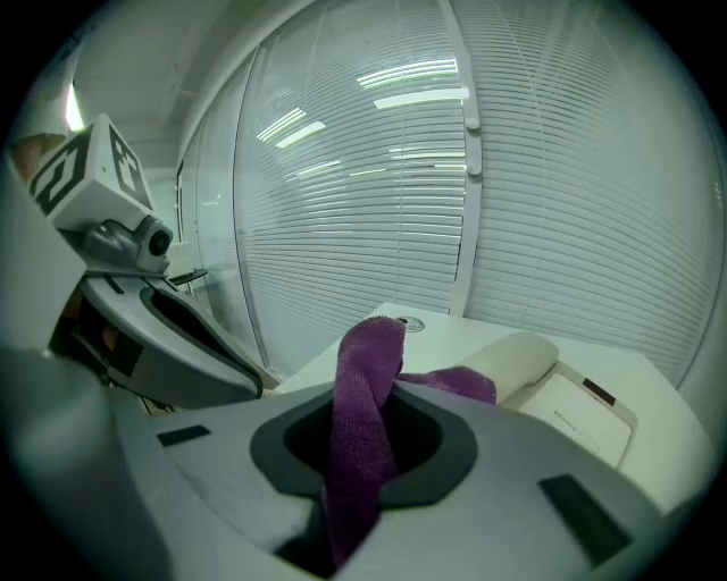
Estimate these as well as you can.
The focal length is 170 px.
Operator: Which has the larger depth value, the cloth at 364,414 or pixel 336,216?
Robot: pixel 336,216
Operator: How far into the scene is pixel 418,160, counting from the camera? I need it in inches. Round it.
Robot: approximately 14 in
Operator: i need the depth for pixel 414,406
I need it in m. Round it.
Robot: approximately 0.06 m
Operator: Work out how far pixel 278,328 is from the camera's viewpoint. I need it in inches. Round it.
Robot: approximately 35 in
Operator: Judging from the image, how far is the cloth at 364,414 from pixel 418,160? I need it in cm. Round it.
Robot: approximately 49 cm
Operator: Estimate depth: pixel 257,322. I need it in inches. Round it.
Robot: approximately 41 in
